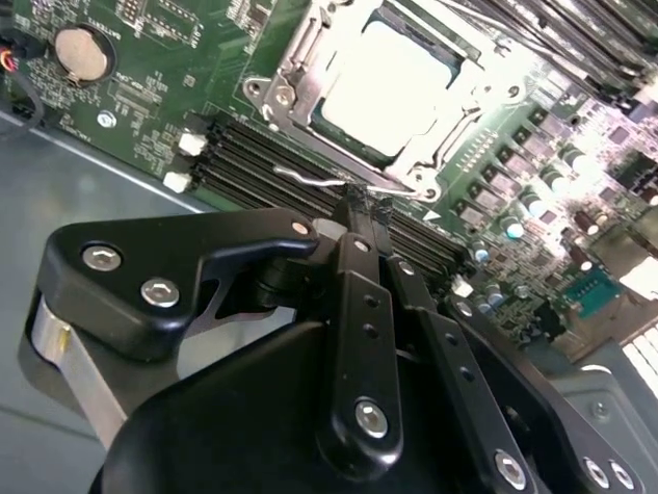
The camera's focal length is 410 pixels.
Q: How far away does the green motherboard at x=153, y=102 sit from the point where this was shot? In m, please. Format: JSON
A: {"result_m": 0.179}
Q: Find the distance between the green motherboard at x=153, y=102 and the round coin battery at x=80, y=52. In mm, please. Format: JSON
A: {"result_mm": 32}
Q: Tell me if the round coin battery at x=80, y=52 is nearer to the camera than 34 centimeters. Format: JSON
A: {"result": true}
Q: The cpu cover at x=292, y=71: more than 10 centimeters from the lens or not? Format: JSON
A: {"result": true}
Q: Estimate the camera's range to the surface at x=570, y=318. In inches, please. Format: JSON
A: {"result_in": 9.1}
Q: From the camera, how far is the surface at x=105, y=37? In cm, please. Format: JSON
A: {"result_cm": 16.5}
